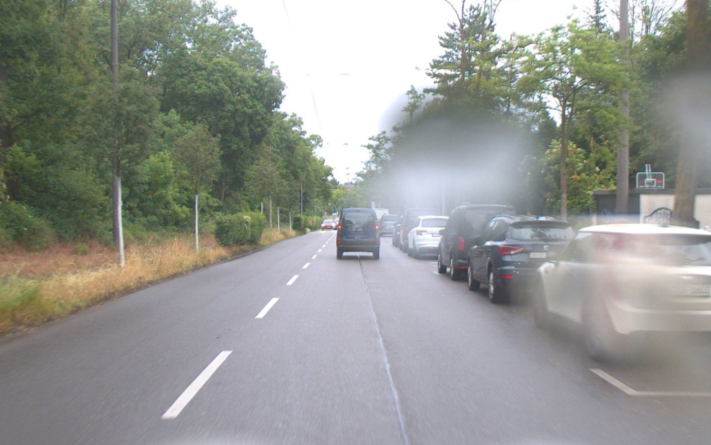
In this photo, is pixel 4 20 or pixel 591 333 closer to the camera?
pixel 591 333

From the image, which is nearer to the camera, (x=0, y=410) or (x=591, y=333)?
(x=0, y=410)

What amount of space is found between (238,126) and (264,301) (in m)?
52.8

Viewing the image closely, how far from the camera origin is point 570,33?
1889 cm

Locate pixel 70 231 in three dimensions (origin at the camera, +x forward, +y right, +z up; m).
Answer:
(33.61, -11.98, -0.35)

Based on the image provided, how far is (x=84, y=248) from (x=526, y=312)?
21.9 metres

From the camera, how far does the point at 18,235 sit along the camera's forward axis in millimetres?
28092

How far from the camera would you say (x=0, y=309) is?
1106 cm

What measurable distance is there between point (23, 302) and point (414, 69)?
31478 mm

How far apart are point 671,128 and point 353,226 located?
15919mm

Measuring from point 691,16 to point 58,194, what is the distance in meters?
26.2

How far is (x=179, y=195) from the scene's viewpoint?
48.2 meters

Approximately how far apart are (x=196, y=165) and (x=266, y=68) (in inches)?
1779

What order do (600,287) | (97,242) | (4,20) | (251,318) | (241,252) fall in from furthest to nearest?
(241,252), (97,242), (4,20), (251,318), (600,287)

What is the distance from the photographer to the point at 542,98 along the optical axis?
72.2 feet

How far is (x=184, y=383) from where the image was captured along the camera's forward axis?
738cm

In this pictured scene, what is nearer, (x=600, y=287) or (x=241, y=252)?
(x=600, y=287)

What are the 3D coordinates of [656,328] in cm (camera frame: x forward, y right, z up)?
(821, 312, -105)

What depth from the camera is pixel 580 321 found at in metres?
9.38

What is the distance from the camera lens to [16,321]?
1152 centimetres

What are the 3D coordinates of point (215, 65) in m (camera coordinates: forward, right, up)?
(63.92, -11.26, 11.98)

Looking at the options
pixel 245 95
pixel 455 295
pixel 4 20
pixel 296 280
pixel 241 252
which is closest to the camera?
pixel 455 295

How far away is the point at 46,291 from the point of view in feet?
43.4
